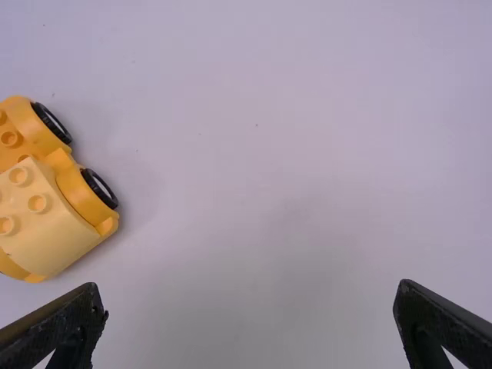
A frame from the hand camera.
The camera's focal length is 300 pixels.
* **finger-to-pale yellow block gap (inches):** 4
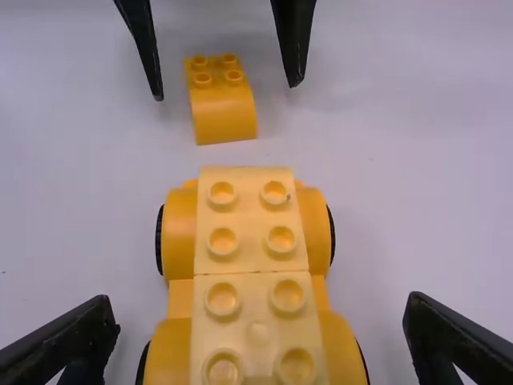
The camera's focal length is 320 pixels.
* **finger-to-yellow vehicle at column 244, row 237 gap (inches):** 1
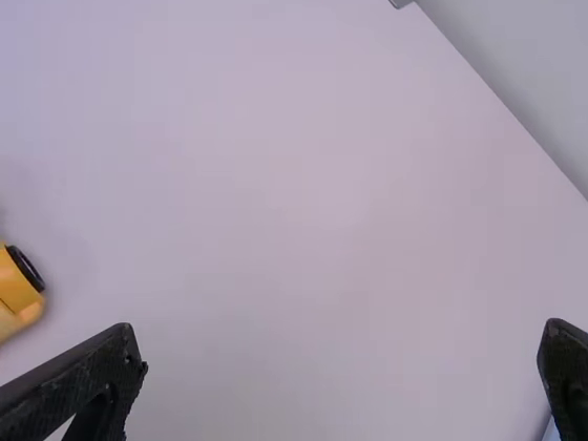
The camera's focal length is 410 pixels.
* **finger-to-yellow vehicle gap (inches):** 7
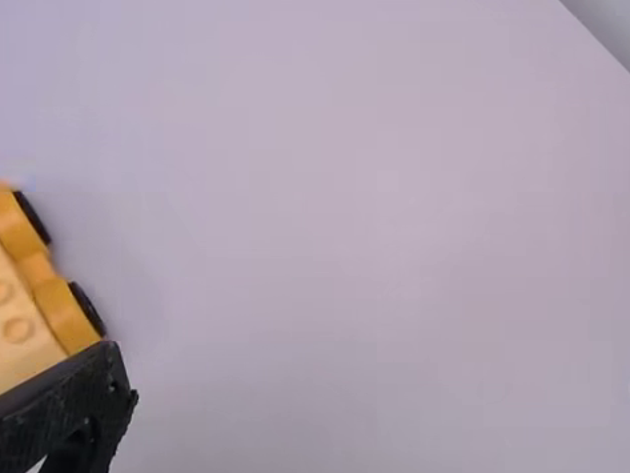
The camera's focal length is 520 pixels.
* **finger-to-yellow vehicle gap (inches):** 6
